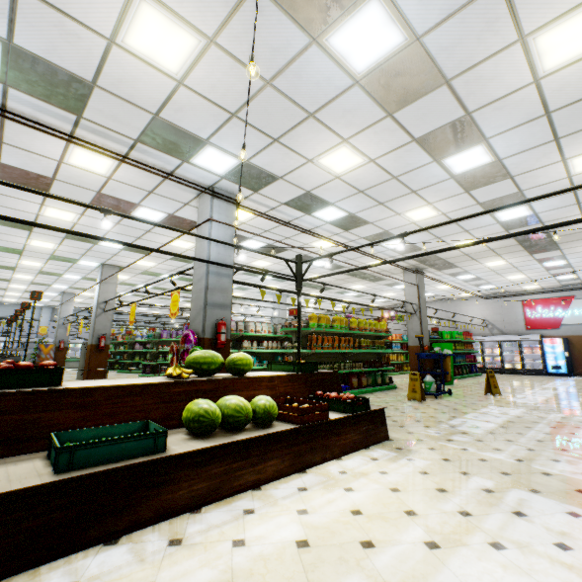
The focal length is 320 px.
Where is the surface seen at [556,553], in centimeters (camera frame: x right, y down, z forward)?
(175, 172, 209)

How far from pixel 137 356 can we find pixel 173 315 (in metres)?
13.1

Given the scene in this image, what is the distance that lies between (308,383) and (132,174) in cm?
571

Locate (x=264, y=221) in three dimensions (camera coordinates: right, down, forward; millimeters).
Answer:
(-778, -2043, 9240)

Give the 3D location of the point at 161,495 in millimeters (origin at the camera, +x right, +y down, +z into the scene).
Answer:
(-1018, 1607, 2565)

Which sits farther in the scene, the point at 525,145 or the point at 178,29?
the point at 525,145

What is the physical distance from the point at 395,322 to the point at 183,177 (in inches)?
870

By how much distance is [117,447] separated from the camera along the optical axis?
8.15 feet

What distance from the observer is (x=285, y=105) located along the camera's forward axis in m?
4.80

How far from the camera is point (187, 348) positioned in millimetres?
6439

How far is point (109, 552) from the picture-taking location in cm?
215

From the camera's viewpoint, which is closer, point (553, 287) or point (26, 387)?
point (26, 387)

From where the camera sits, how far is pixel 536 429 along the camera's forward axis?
17.8ft

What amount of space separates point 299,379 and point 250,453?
189cm

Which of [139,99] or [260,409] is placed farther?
[139,99]

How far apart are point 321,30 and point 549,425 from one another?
24.0 ft

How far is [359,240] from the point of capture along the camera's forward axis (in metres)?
10.7

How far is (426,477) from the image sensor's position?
336 centimetres

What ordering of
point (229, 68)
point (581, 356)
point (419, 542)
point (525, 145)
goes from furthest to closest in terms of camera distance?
point (581, 356) → point (525, 145) → point (229, 68) → point (419, 542)

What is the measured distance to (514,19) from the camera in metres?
3.47

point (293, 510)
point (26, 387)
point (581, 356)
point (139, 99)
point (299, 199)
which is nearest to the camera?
point (293, 510)

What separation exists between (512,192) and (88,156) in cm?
931

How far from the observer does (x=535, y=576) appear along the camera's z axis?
1.89 m
